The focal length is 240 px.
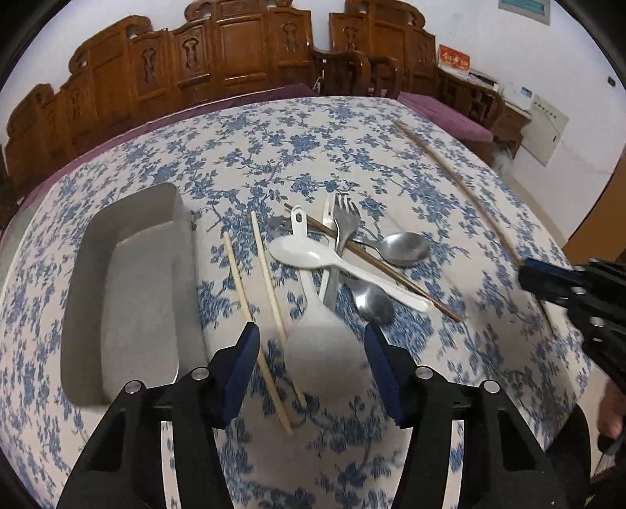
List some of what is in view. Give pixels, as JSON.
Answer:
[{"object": "red calendar", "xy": [454, 63]}]

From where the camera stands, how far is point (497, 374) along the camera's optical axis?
154mm

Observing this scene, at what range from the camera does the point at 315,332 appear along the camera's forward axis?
17.0 cm

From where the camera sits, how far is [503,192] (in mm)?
322

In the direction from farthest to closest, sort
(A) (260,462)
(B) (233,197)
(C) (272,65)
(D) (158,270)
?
(C) (272,65) > (B) (233,197) > (D) (158,270) > (A) (260,462)

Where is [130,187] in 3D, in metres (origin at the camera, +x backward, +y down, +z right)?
(-0.296, -0.130, -0.299)

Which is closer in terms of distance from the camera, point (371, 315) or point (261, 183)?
point (371, 315)

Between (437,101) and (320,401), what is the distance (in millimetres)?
1537

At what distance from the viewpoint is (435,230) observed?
25.0cm

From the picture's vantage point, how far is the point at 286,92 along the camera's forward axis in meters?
0.88

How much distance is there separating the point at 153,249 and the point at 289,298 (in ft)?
0.53

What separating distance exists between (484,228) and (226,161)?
37.8 cm

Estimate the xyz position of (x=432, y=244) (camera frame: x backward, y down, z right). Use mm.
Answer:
(-238, -24, 129)

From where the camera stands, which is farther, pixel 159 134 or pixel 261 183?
pixel 159 134

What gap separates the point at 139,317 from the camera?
0.18m

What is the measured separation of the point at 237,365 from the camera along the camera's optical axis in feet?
0.30

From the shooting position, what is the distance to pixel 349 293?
202 mm

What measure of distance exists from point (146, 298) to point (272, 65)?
1.20 metres
